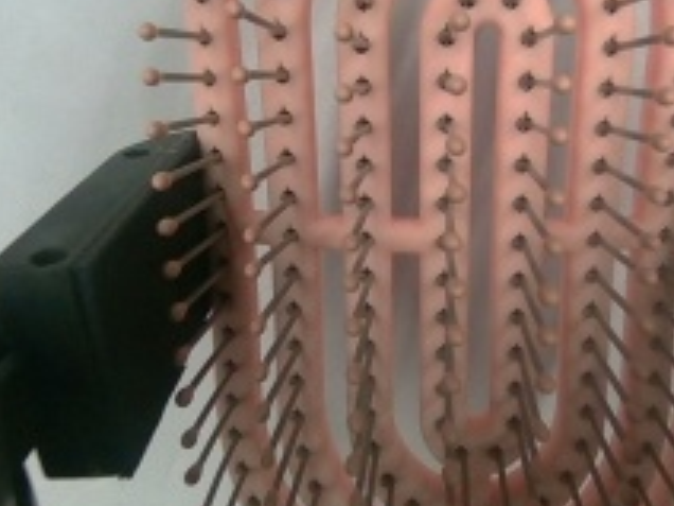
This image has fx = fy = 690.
What's the camera depth reading for the point at (x=608, y=71)?
Looks like 3.7 inches.
What's the camera depth reading for the point at (x=344, y=112)?
Looks like 4.0 inches.
What's the camera depth reading for the point at (x=542, y=482)?
Looks like 4.5 inches.
What's the camera depth reading for the point at (x=453, y=316)?
Looks like 4.3 inches.
What's the camera depth reading for the point at (x=354, y=77)?
Looks like 3.9 inches.
